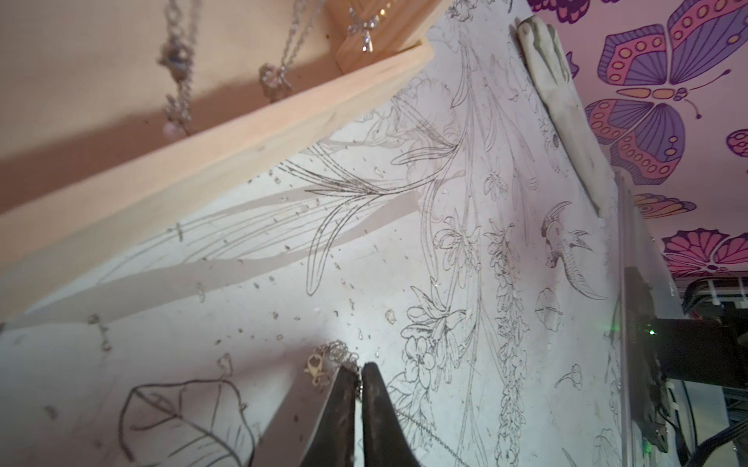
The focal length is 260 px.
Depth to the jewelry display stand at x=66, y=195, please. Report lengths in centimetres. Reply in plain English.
I'd say 4.7 centimeters.
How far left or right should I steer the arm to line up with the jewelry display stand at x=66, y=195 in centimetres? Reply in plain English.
5.4 centimeters to the left, approximately.
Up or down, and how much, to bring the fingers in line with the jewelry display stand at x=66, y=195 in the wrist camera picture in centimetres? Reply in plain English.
Nudge it 7.2 centimeters up.
